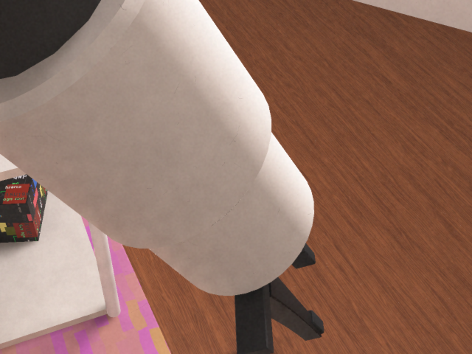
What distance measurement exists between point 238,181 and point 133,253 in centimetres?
187.1

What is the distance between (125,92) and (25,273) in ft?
2.246

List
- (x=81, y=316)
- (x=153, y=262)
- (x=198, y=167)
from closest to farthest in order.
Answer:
(x=198, y=167) < (x=81, y=316) < (x=153, y=262)

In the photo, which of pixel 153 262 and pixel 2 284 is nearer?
pixel 2 284

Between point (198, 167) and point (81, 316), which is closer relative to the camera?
point (198, 167)

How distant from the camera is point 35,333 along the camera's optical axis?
2.419 feet

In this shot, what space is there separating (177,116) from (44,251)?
2.261ft

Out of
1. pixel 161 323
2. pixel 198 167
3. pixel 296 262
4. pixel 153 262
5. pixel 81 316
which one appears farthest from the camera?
pixel 153 262

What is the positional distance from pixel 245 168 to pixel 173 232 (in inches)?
1.20

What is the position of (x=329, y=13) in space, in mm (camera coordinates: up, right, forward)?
(778, 444, 3118)

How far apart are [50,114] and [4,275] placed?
68.8cm

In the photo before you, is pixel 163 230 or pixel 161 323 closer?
pixel 163 230

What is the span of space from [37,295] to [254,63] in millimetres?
2145

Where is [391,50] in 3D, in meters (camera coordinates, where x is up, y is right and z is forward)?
(0.559, 0.689, 2.893)

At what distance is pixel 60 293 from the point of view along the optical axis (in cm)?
77.4

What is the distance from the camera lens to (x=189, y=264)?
0.235 m

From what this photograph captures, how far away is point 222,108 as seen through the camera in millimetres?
191

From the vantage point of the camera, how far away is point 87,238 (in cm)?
83.7

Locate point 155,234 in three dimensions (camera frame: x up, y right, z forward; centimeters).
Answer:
(-1.8, -2.5, 20.6)

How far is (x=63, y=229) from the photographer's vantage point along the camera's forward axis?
2.781 ft

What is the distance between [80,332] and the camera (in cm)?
74.8

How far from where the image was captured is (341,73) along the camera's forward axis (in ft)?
9.051

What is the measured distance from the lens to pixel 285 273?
1985 millimetres
